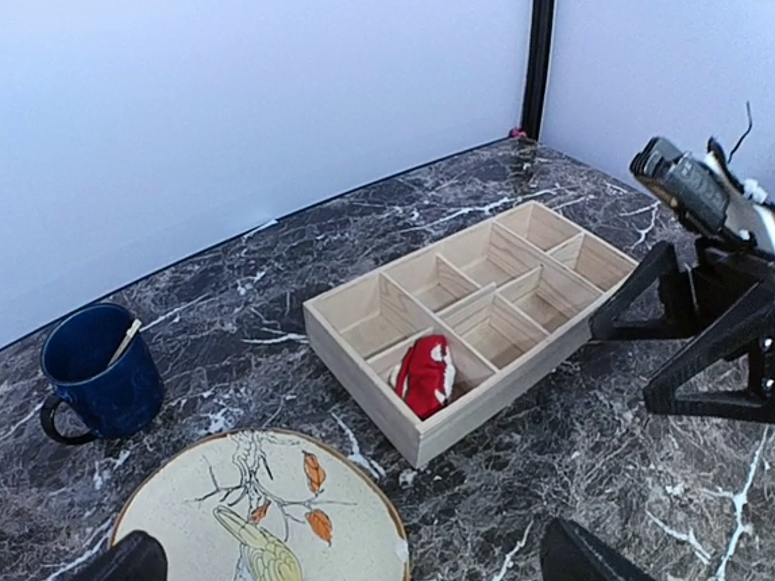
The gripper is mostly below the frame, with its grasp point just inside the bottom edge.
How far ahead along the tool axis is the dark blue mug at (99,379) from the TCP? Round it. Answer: 20 cm
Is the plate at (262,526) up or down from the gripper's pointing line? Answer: down
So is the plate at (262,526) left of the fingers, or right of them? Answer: left
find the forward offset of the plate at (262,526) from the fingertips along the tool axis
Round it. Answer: 15 cm
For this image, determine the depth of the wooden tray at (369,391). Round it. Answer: 35 cm
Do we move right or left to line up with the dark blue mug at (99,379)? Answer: left
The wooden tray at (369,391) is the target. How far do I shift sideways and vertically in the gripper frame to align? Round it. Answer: right 2 cm and down 11 cm
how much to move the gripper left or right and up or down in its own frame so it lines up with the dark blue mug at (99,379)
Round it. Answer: left 18 cm and down 8 cm
